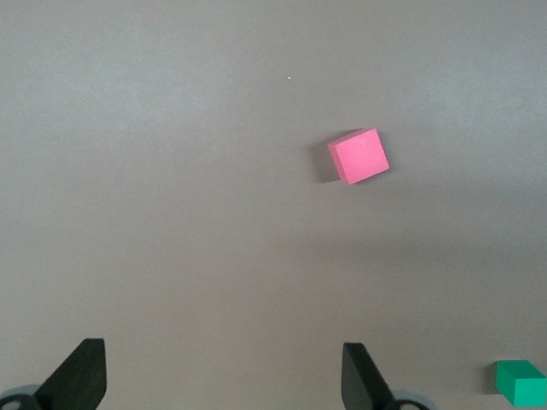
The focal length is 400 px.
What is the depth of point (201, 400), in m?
0.698
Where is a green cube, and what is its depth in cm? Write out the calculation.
Location: (522, 384)
Edge pixels: (522, 360), (522, 406)
Span in the image = 406 - 360 = 46 px
Actual span ≈ 7.0 cm
Distance = focal length · actual span / span in the image = 400 · 7.0 / 46 = 60.9 cm
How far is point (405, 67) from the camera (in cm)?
58.0
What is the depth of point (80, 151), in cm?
61.8
